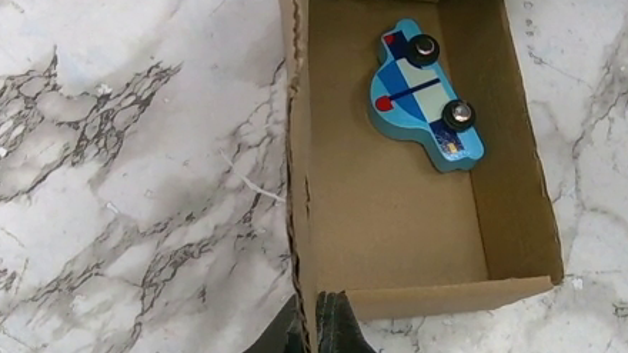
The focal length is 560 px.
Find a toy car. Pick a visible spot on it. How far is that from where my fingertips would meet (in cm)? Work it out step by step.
Where the fingertips would meet: at (316, 307), depth ≈ 14.9 cm
Toy car: at (416, 105), depth ≈ 27.1 cm
Forward = object depth - fingertip depth = 27.1 - 14.9 = 12.2 cm
Right of the fingertips ≈ 4.2 cm
Down from the fingertips ≈ -8.2 cm
Distance = √(forward² + right² + down²) = √(12.2² + 4.2² + (-8.2)²) = 15.3 cm
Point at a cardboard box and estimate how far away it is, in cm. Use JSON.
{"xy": [403, 236], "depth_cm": 26.9}
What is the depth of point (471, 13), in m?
0.280
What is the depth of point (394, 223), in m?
0.270
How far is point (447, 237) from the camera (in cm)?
27.3
